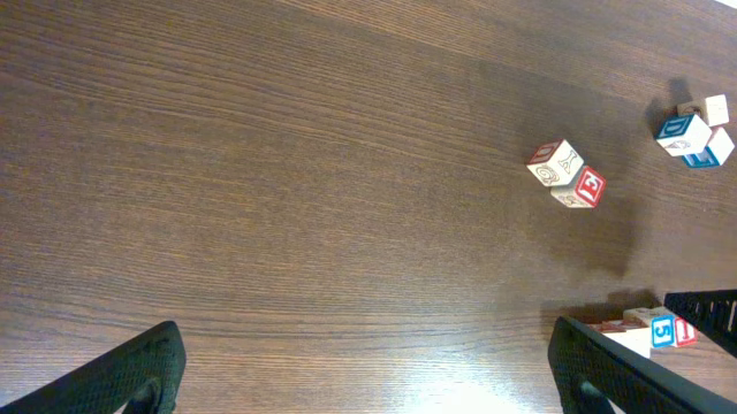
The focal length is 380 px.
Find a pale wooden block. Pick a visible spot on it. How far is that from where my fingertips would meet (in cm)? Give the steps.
Where the fingertips would meet: at (366, 340), depth ≈ 9.5 cm
Pale wooden block: at (556, 161), depth ≈ 33.6 cm
Ahead = object depth − fingertip depth = 33.6 − 9.5 = 24.1 cm
Right of the fingertips ≈ 16.9 cm
Down from the fingertips ≈ -7.6 cm
Straight-line distance = √(ahead² + right² + down²) = √(24.1² + 16.9² + (-7.6)²) = 30.4 cm
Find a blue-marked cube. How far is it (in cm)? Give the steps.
Pixel: (684, 133)
Edge pixels: (668, 120), (701, 152)
Size in pixels = √((701 − 668)² + (152 − 120)²) = 46 px
Real size ≈ 4.6 cm
Distance = focal length × real size / size in pixels = 380 × 4.6 / 46 = 38.0 cm
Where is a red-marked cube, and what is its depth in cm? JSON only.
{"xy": [579, 194], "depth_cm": 34.4}
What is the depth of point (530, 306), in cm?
36.3
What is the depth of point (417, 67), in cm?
33.0
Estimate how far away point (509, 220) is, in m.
0.357
